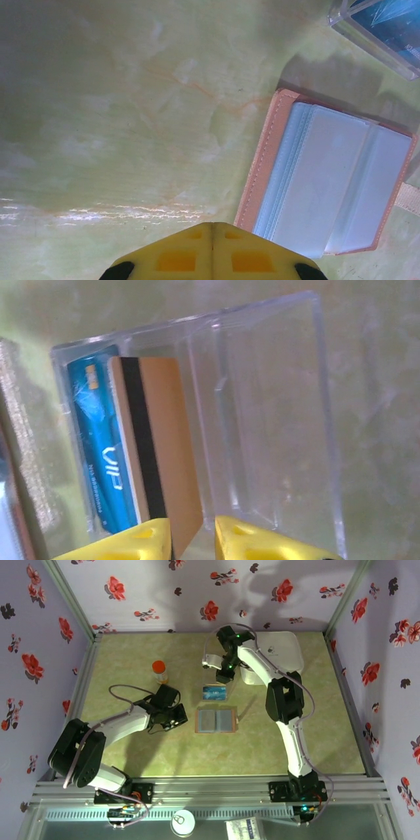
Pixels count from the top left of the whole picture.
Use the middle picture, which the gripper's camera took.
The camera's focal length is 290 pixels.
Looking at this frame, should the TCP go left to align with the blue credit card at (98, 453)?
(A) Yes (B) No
(A) Yes
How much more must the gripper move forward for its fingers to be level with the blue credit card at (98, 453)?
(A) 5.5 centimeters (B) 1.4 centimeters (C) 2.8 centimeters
(A) 5.5 centimeters
